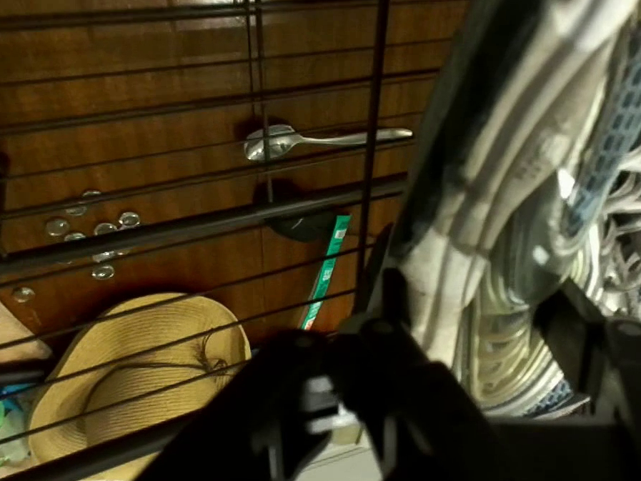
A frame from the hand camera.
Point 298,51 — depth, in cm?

51.2 centimeters

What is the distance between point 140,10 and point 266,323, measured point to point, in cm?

43.1 centimeters

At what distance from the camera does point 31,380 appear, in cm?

63.7 centimeters

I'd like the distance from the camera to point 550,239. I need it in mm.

130 millimeters

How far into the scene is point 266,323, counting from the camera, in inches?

29.2 inches

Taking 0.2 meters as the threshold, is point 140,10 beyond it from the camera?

yes

